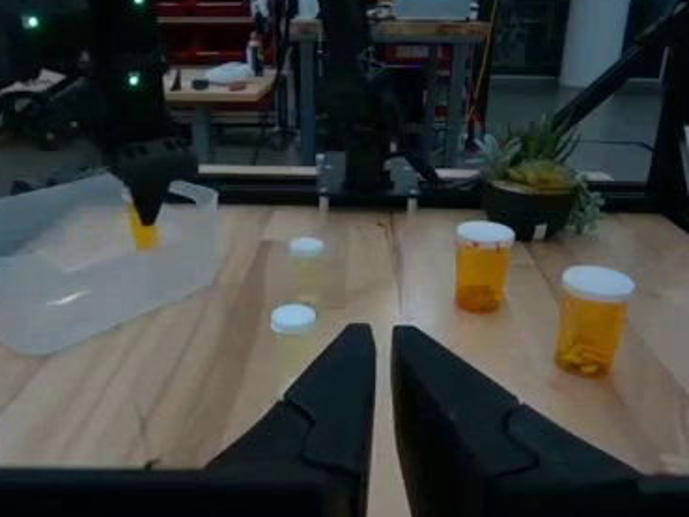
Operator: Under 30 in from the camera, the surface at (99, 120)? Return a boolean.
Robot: true
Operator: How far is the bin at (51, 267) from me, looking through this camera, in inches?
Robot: 16.7
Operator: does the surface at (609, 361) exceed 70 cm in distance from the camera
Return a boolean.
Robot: false
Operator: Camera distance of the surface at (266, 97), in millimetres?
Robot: 2290
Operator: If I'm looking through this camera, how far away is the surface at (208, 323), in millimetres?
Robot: 483
